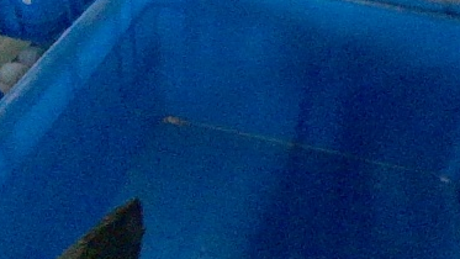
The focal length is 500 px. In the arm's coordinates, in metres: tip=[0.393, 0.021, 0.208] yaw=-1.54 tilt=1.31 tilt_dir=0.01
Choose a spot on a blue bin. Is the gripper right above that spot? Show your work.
Blue bin: pixel (323, 149)
Spot straight below the gripper: below the picture
Gap right in the picture ≈ 0.061 m
Gap up in the picture ≈ 0.252 m
Picture right, in the arm's axes = (cos(yaw), sin(yaw)) = (cos(-1.54), sin(-1.54)) = (0.031, -1.000)
Picture up, in the arm's axes = (-sin(yaw), cos(yaw)) = (1.000, 0.031)
Move = gap right × picture right + gap up × picture up = 0.061 × (0.031, -1.000) + 0.252 × (1.000, 0.031) = (0.254, -0.053) m
Goal = tip + move = (0.393, 0.021) + (0.254, -0.053) = (0.647, -0.032) m
Distance to move = √(0.254² + (-0.053)²) = 0.259 m
Lined up (within 0.02 m)? 0.259 ≥ 0.02, so no
